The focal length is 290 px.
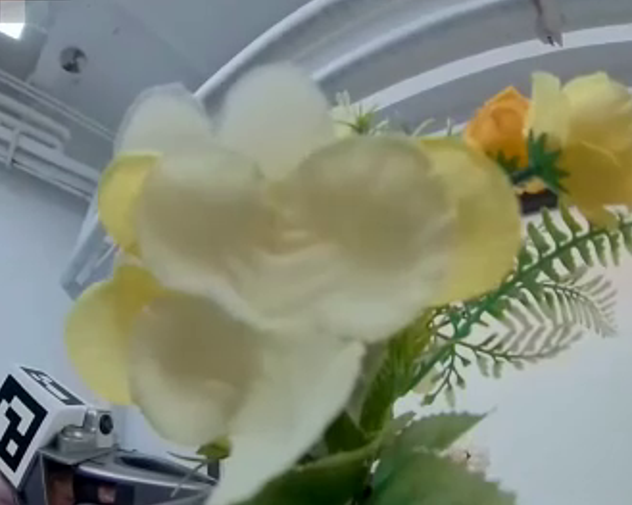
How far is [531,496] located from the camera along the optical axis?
574 mm

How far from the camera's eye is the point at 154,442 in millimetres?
1433

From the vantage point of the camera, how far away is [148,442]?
1464mm

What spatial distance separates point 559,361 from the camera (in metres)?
0.734

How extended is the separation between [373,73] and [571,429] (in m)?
1.292

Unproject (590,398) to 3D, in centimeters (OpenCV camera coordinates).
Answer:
(88.8, 40.2, 62.1)

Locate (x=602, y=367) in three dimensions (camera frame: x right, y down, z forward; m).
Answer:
(0.931, 0.304, 0.642)

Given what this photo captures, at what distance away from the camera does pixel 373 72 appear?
88.6 cm

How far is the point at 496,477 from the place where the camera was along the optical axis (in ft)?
2.201

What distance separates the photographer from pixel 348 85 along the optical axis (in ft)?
3.055

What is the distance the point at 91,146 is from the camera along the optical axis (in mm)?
2166

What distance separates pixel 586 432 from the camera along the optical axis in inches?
22.73

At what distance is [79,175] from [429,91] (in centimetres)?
250.9

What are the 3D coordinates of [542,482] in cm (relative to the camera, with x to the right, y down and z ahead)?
(74.6, 69.0, 57.7)
